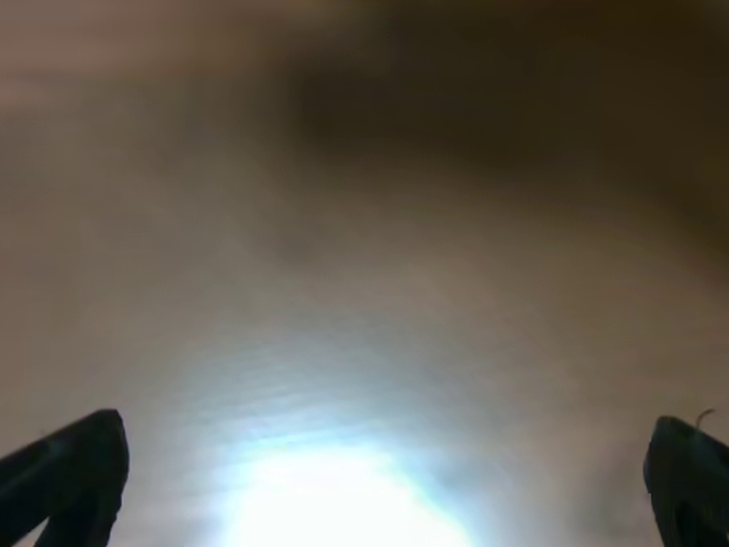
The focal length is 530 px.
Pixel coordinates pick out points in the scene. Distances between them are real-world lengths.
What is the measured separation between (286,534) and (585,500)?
0.122m

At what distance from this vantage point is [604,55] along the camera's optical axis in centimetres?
20.4

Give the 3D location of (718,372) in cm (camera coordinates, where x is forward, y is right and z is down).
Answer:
(20.8, 14.5, 4.0)

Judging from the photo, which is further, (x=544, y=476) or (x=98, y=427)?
(x=544, y=476)

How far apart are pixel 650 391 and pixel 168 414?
194 mm

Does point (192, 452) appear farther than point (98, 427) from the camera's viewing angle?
Yes

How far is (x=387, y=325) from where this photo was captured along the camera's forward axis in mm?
210

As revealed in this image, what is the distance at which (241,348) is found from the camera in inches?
8.32

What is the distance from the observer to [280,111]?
0.208 metres

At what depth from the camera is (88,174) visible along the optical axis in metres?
0.210

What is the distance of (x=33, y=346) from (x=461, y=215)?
0.177 meters

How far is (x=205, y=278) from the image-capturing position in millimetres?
211

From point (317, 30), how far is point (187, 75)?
0.054 metres

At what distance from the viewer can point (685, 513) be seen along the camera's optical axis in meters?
0.082

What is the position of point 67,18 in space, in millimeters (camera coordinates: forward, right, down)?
(208, -116, -100)

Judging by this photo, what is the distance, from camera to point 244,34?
0.679 ft

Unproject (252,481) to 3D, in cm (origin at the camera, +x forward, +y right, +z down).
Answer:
(21.3, -4.4, 8.3)

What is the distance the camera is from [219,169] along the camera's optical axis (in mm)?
209

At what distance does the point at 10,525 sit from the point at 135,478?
6.24 inches

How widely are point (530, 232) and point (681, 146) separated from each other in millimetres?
71
